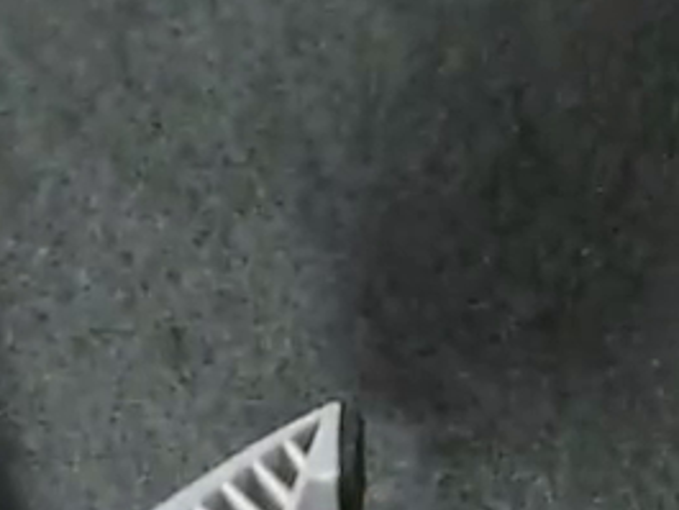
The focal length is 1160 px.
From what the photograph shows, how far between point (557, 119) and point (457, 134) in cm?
1.1

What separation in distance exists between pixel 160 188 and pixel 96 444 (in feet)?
0.109

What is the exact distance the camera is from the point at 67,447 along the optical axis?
144mm

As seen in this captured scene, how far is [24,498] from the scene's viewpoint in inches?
5.79

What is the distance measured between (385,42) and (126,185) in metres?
0.034

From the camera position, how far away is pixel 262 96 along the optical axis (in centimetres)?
12.8

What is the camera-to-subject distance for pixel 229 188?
0.131m

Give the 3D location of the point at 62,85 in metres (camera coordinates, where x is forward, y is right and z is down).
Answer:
(0.133, -0.031, -0.019)

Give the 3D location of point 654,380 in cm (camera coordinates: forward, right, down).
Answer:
(12.5, 3.4, 1.4)

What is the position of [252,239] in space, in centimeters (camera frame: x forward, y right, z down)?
(13.2, -1.0, -0.2)

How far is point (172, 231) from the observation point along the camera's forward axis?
13.4 cm

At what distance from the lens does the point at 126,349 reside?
0.456ft

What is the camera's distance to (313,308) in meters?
0.132

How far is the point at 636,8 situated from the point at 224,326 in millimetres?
58

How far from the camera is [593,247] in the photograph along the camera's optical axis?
4.86 inches

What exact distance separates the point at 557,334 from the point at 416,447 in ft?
0.070

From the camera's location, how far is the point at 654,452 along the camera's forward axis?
5.02 inches
